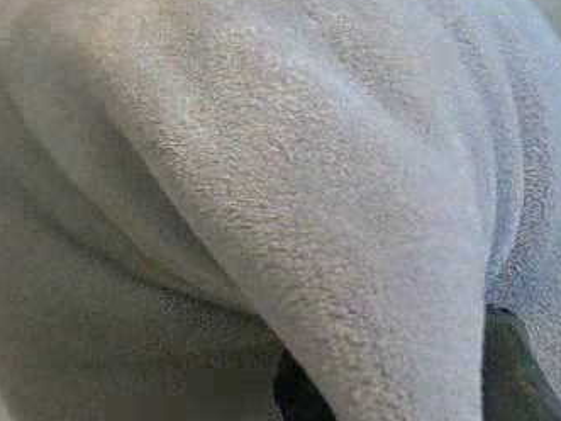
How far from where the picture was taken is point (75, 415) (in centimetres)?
13.1

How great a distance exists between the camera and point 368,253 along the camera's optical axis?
6.1 cm

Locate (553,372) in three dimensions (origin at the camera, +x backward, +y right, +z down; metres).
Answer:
(-0.095, 0.039, 0.023)

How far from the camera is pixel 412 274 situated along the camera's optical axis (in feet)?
0.200

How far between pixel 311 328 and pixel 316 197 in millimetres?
12

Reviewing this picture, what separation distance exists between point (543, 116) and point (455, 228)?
49 mm

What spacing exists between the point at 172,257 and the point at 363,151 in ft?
0.091

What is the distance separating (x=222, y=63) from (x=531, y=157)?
0.052 meters

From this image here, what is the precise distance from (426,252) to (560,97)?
0.063 m

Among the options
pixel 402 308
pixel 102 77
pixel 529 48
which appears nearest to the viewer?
pixel 402 308

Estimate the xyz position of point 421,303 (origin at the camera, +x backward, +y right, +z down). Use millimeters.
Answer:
(-60, 12, 8)

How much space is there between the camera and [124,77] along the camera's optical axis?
0.078 m

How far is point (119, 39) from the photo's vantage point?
8.1cm

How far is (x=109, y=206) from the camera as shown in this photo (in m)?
0.088

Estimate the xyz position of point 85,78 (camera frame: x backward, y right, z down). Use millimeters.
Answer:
(-83, -22, -15)

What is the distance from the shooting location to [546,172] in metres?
0.103

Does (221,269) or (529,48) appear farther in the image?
(529,48)

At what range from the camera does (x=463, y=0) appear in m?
0.100

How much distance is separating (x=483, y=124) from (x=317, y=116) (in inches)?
1.27

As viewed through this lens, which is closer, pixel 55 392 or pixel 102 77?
pixel 102 77

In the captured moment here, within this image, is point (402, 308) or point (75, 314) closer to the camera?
point (402, 308)

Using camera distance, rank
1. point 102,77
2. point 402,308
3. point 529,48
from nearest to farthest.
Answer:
point 402,308 → point 102,77 → point 529,48

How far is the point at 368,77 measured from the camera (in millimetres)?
77
